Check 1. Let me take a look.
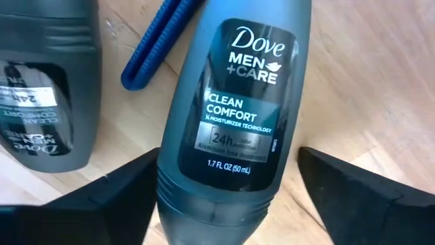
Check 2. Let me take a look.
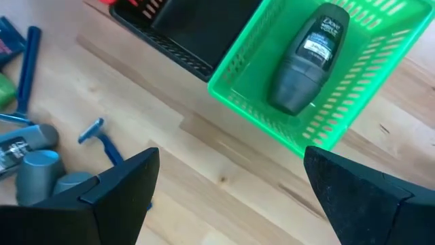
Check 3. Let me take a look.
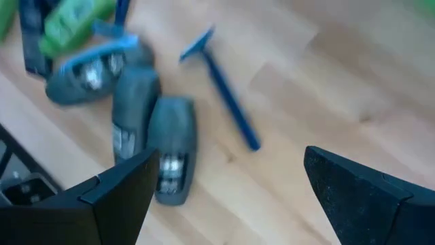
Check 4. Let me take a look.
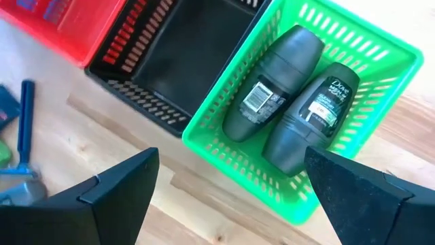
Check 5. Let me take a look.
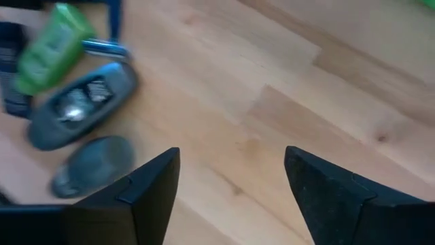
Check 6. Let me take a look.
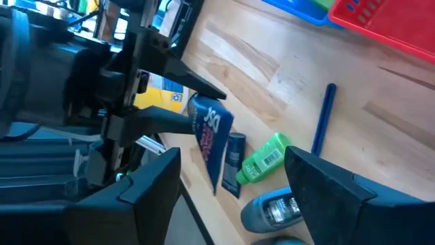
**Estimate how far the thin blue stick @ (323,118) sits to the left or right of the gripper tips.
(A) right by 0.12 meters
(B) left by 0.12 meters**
A

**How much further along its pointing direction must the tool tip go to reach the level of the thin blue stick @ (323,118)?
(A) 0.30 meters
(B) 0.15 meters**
B

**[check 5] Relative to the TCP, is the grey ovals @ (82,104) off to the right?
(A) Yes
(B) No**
B

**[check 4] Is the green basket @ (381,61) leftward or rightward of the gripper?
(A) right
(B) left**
A

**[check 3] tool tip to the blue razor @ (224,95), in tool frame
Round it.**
left by 0.00 meters; up by 0.01 meters; forward by 0.11 meters

